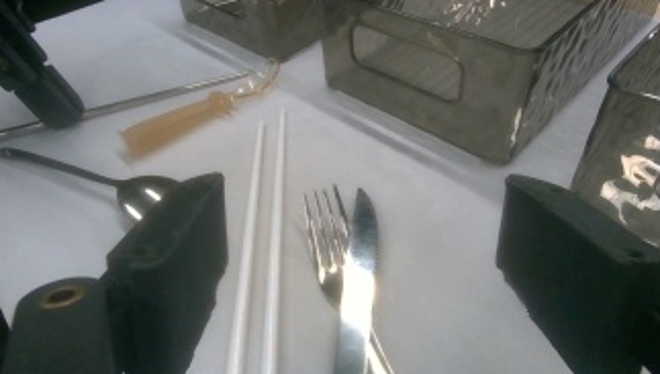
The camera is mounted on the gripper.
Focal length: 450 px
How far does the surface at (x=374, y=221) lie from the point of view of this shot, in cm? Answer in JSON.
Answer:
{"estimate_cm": 23.0}
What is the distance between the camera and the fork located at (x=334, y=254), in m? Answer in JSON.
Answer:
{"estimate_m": 0.226}
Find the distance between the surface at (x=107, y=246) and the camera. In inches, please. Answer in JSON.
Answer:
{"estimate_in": 9.5}
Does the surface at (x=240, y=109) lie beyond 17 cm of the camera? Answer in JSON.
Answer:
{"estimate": true}
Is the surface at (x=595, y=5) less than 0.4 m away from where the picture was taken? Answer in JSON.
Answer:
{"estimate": true}
